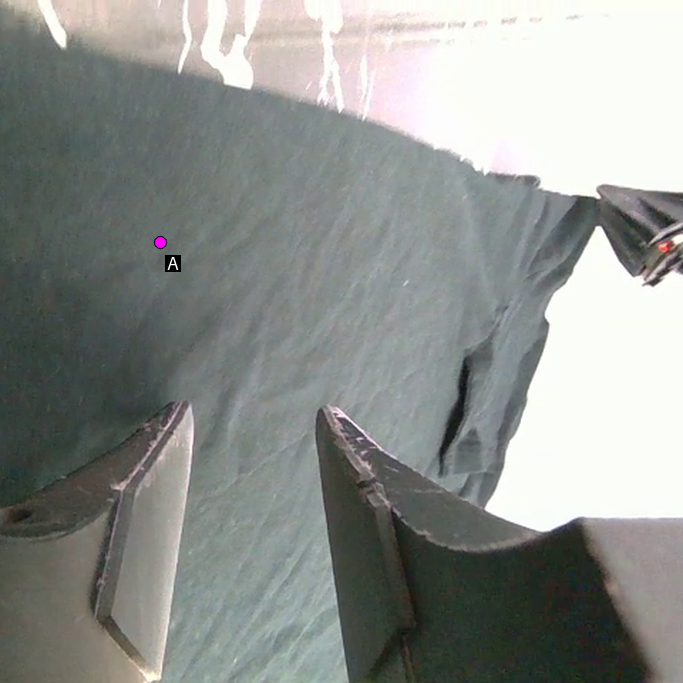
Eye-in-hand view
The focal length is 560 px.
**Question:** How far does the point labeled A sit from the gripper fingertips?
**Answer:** approx. 2.1 inches

